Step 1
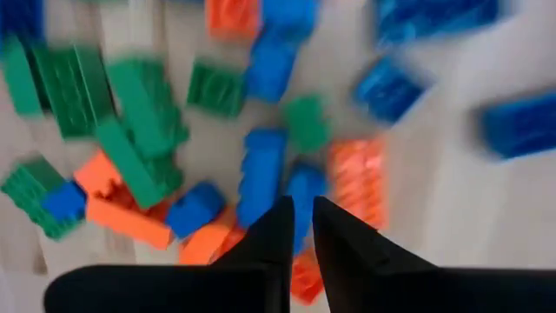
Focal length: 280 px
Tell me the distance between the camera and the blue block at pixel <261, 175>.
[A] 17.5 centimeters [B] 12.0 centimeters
A
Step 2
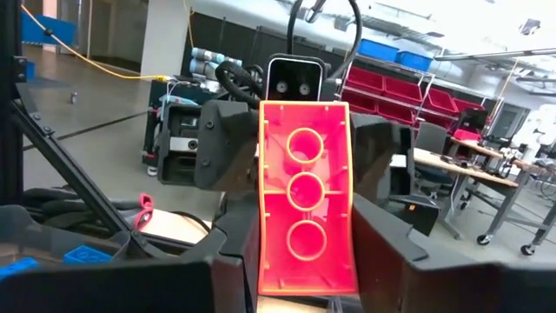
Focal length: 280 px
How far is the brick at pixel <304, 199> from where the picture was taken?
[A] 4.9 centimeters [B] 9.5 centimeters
B
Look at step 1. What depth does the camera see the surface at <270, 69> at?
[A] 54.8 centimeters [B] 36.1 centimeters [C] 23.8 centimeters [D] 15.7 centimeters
D
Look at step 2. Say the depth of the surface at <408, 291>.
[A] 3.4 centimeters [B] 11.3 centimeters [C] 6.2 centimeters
C
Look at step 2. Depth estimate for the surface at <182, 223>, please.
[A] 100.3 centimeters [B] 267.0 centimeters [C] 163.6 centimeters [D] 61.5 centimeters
D
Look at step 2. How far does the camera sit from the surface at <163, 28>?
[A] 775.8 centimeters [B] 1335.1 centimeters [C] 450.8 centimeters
C
